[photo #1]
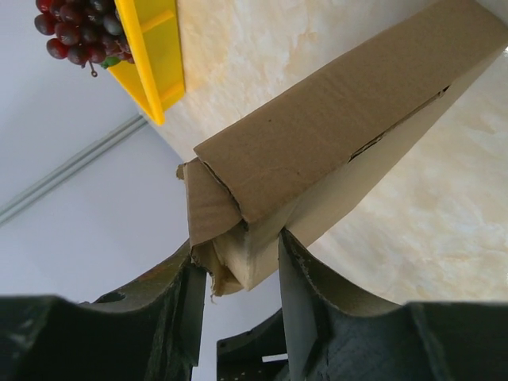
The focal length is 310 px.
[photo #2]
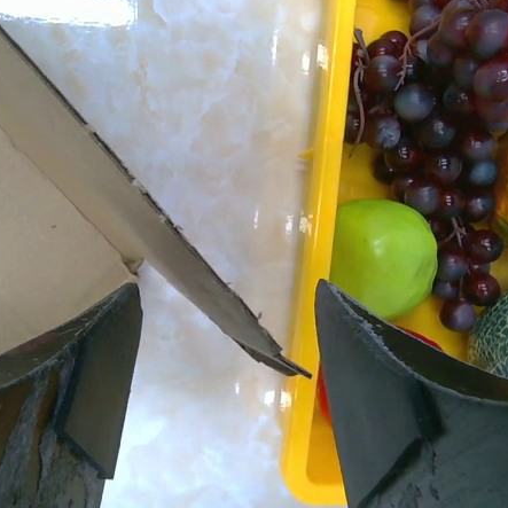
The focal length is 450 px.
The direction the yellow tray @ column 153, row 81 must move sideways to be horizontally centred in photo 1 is right.
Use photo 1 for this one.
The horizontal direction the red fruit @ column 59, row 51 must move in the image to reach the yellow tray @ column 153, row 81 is right.
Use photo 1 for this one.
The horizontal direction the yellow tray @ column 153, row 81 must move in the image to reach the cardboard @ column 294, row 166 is right.
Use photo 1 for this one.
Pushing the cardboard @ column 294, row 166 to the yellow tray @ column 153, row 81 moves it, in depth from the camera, farther
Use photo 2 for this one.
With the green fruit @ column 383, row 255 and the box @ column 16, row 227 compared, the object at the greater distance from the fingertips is the box.
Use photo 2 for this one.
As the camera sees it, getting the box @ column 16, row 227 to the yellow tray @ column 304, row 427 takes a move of 16.0 cm right, 10.1 cm down and 3.0 cm back.
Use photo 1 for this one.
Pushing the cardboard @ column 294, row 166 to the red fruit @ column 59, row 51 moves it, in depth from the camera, farther
